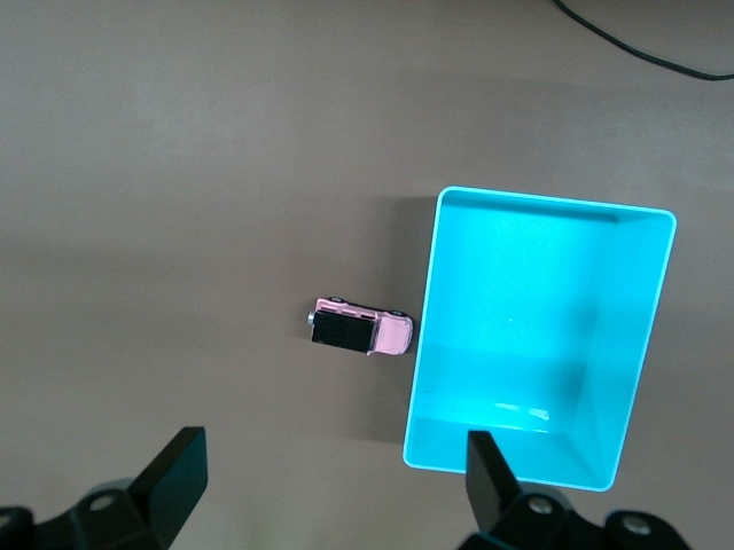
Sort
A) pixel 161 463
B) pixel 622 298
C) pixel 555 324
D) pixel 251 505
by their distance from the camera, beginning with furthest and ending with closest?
pixel 251 505, pixel 555 324, pixel 622 298, pixel 161 463

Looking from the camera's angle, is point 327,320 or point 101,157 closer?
point 327,320

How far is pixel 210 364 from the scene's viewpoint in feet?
1.92

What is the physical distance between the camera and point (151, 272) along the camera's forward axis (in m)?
0.57

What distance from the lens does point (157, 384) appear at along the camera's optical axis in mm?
594

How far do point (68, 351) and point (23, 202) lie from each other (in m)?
0.20

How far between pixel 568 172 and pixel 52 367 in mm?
714

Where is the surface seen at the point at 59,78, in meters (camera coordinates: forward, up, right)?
(0.533, 0.241, -0.376)

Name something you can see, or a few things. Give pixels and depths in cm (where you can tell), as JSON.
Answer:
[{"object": "jeep", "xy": [359, 330], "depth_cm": 51.1}, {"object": "bin", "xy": [427, 332]}, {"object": "black cable", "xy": [677, 69]}]

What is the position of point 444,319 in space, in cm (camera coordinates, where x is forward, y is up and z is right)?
(55.1, -5.2, 9.2)

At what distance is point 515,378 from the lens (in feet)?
1.83

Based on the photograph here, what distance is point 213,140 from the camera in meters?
0.53

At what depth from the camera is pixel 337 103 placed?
51.7 centimetres

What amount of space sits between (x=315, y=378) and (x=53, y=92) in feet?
1.57

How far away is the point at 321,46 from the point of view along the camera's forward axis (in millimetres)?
507

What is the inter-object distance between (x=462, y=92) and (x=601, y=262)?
25.8 centimetres

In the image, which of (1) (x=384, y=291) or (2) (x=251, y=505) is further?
(2) (x=251, y=505)

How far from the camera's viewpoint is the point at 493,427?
564mm
